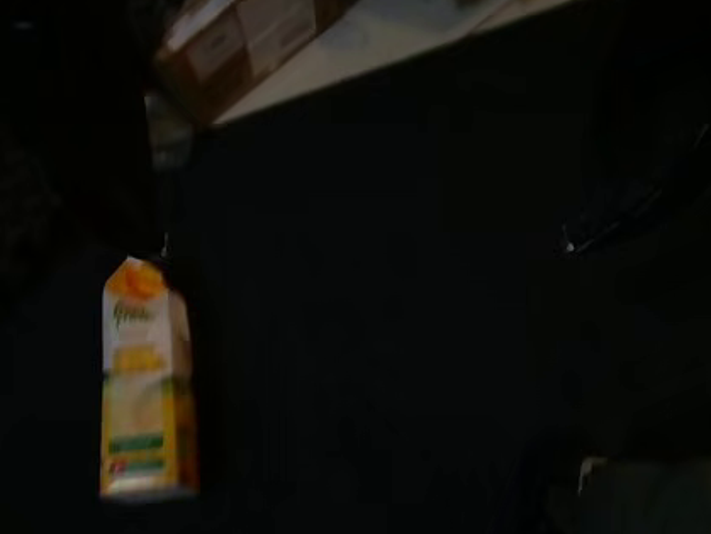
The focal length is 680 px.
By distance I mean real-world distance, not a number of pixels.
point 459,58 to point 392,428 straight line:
412 mm
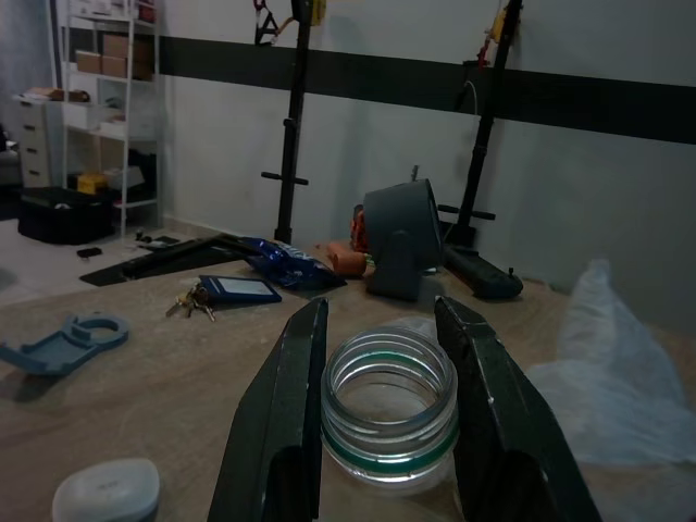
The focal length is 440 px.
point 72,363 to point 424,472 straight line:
440 mm
